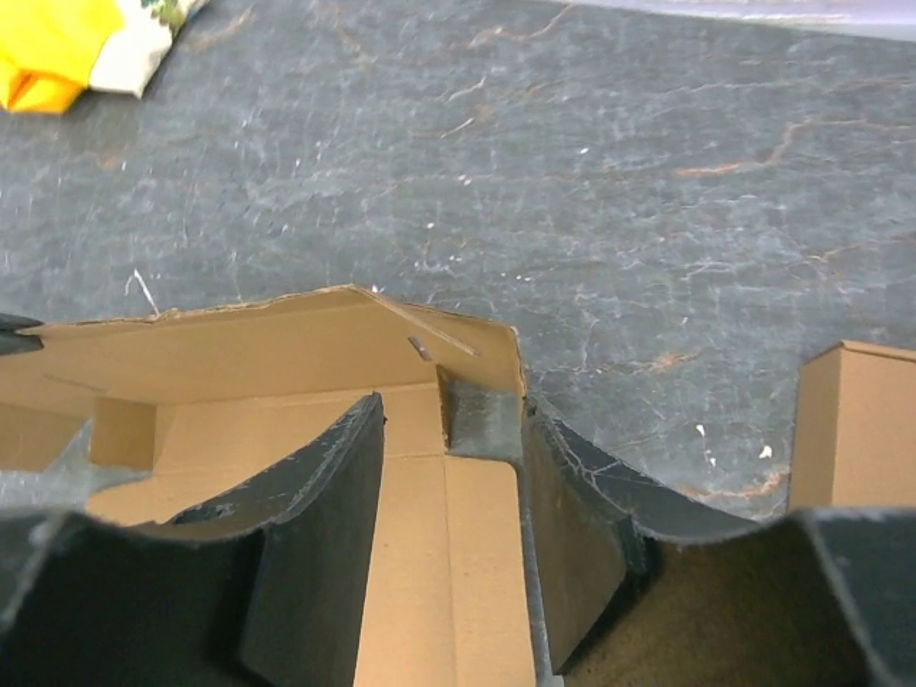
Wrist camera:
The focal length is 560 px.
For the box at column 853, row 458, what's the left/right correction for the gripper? Right: 24.5 cm.
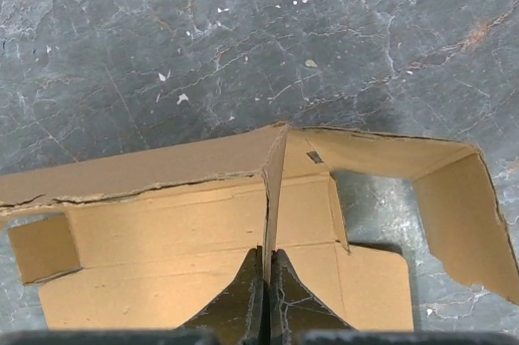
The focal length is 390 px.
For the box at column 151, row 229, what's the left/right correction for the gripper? Left: 11.0 cm.
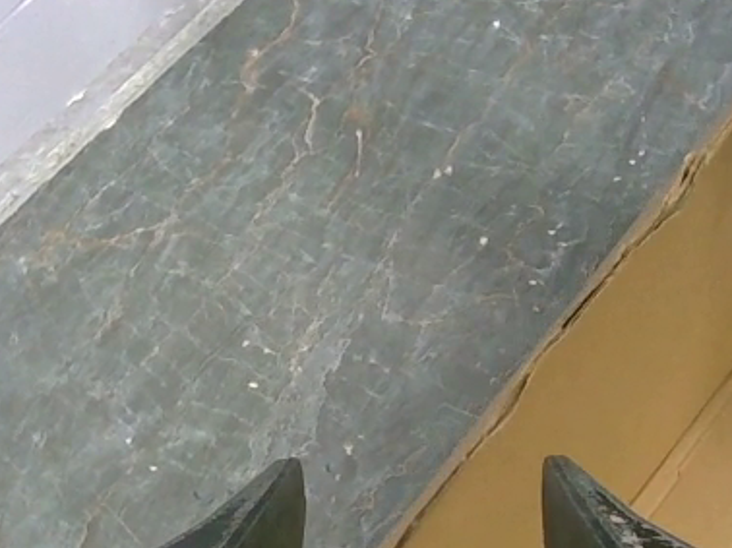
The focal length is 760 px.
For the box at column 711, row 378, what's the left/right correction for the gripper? Right: 13.6 cm.
